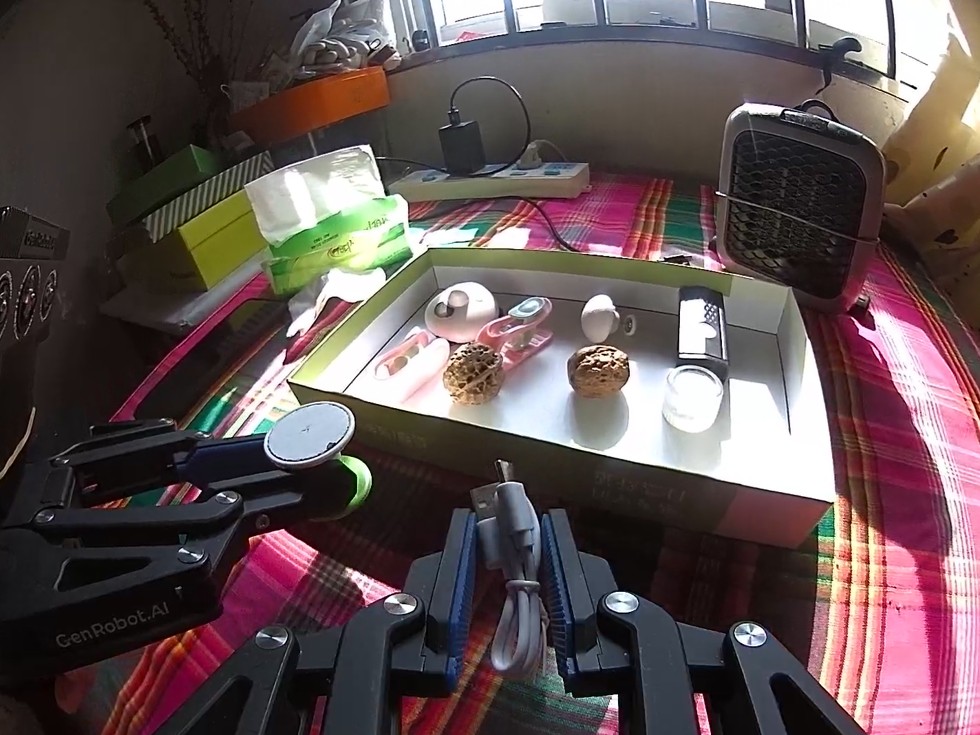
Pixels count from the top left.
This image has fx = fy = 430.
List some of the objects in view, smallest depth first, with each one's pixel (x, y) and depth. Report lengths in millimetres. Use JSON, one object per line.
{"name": "shallow cardboard box", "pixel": [763, 473], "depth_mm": 159}
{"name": "gray electric heater", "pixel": [800, 193], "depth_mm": 189}
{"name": "pink plastic clip", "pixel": [401, 370], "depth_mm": 212}
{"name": "pink plastic clip", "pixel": [516, 335], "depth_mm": 219}
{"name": "white power strip", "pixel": [548, 180], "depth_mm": 414}
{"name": "orange box", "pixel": [296, 111], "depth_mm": 443}

